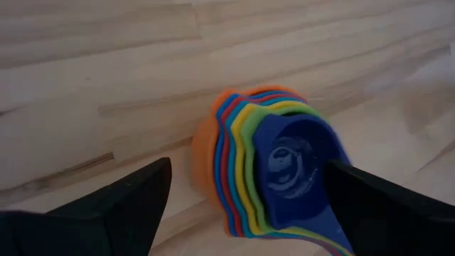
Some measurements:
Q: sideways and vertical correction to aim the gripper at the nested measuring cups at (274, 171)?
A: right 1.4 centimetres; down 0.6 centimetres
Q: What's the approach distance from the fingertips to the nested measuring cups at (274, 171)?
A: 1.1 centimetres
